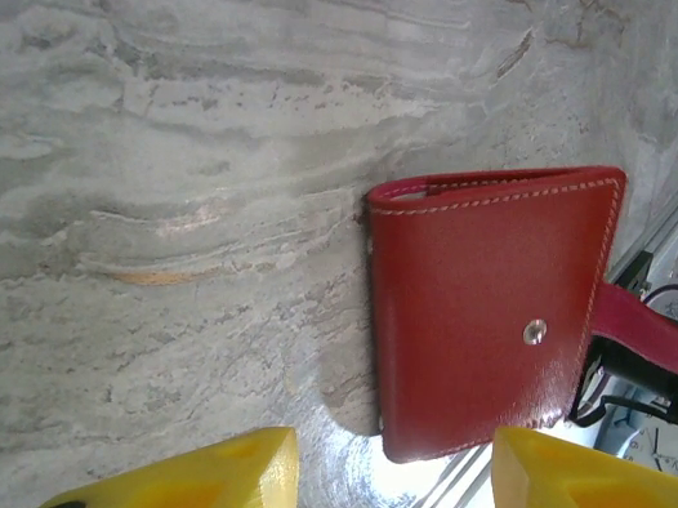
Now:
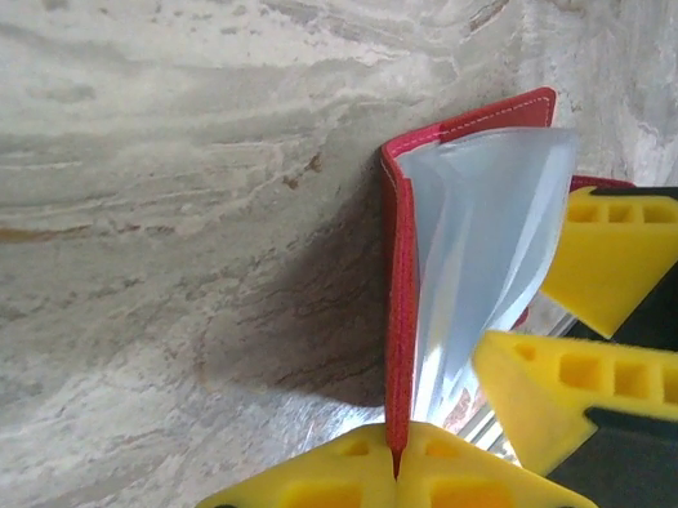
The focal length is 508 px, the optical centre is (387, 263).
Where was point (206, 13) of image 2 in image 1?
[306, 95]
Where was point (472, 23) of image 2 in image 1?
[499, 71]
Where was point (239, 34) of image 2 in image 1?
[327, 107]
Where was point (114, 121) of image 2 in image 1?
[240, 185]
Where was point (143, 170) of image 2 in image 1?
[257, 220]
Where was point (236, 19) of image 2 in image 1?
[325, 96]
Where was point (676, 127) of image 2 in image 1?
[673, 134]
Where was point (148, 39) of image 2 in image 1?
[266, 120]
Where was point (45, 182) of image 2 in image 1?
[194, 236]
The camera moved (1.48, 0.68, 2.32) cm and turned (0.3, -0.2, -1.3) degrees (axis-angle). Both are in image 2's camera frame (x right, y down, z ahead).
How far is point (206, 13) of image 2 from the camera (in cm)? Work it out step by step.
Same point in image 1: (306, 95)
Lens distortion: small
With the camera's turn undone = (306, 95) rotated by (-0.3, 0.2, 1.3) degrees = (312, 96)
Disparity in x = 312 - 206 = 106 px
Pixels from centre = 312 - 387 = -75 px
Depth = (focal length * move right - pixels from centre * move ahead) / disparity = (508 * 1.48 - (-75) * 2.32) / 106 = (751.84 - (-174)) / 106 = 925.84 / 106 = 8.7 cm
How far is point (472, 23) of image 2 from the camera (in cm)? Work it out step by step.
Same point in image 1: (499, 71)
Lens distortion: small
With the camera's turn undone = (499, 71) rotated by (-0.3, 0.2, 1.3) degrees = (505, 76)
Disparity in y = 76 - 23 = 53 px
Pixels from centre = 76 - 263 = -187 px
Depth = (focal length * move down - pixels from centre * move ahead) / disparity = (508 * 0.68 - (-187) * 2.32) / 53 = (345.44 - (-433.84)) / 53 = 779.28 / 53 = 14.7 cm
